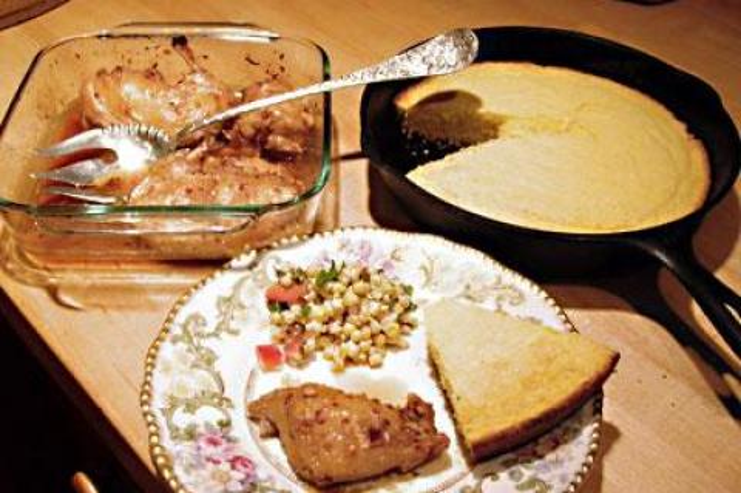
1. farther from camera: the ornate fork handle at (374, 73) than the baked chicken piece at (348, 433)? (Y/N)
Y
2. Let me know the depth of the cornbread wedge on plate. Measure in centimeters.
58.0
3. What is the depth value of the golden cornbread crust at (556, 149)? Measure in centimeters.
71.6
